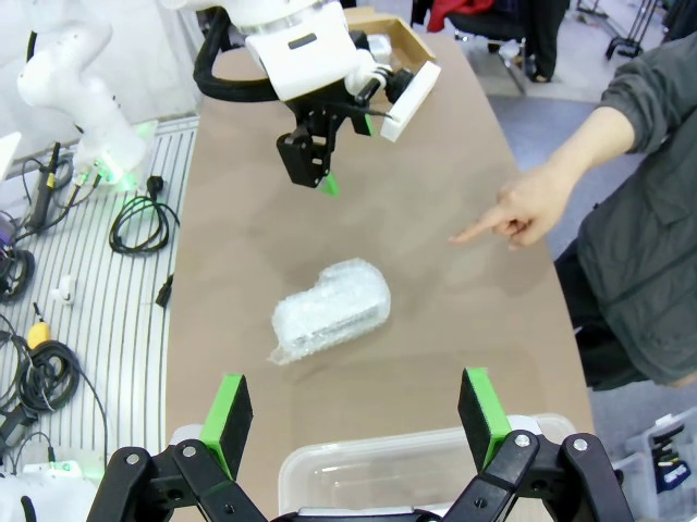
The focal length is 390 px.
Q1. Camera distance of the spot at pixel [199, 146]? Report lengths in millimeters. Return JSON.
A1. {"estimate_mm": 706}

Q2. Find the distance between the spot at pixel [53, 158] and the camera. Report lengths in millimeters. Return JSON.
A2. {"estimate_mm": 811}

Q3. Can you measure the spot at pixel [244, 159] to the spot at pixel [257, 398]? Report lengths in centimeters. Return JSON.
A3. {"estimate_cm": 42.1}

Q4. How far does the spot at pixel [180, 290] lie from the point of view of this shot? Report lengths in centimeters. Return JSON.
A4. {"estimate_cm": 57.1}

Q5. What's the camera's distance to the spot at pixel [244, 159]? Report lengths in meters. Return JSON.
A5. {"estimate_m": 0.684}

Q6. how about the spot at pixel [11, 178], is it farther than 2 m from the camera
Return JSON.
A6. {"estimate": false}

